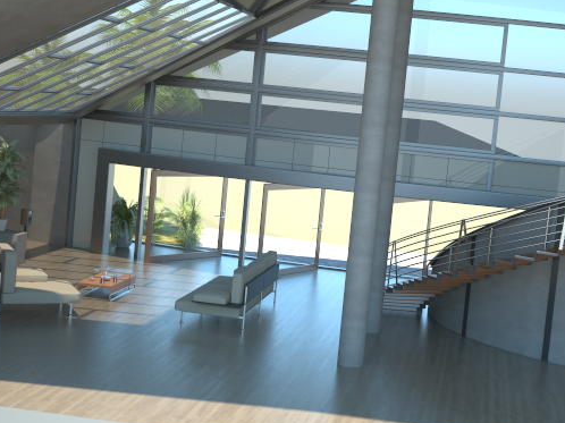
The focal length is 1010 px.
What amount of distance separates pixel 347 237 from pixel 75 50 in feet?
44.6

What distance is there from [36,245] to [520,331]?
11.4 m

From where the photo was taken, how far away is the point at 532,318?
52.0 feet

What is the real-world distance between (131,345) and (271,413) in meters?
3.39

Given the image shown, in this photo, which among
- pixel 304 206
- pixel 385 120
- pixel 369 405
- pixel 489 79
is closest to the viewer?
pixel 369 405

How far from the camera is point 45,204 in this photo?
23.1m

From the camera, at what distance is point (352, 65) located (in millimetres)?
20437

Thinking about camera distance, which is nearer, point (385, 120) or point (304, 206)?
point (385, 120)

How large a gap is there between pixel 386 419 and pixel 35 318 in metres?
6.36

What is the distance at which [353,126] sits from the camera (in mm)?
20547

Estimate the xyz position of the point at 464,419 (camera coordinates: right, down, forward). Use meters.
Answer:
(2.27, 2.59, 12.46)

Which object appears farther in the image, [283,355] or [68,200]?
[68,200]

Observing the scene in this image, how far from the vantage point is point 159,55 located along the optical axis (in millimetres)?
19339

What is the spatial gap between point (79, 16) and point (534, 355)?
28.4 feet

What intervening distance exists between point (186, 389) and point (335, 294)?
7.39 metres

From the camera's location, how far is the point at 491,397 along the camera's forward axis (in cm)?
1349

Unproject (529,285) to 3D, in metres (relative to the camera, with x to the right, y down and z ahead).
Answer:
(3.95, 1.19, 15.88)

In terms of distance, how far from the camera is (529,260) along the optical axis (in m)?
14.5

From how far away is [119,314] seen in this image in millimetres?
16668

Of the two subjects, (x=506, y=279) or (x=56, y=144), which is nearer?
(x=506, y=279)

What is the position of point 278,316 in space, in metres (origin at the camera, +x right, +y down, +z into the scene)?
(-0.06, 1.81, 17.44)

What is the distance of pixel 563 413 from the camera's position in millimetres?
12996

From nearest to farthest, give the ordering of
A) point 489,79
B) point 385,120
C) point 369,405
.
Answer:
point 369,405 → point 385,120 → point 489,79
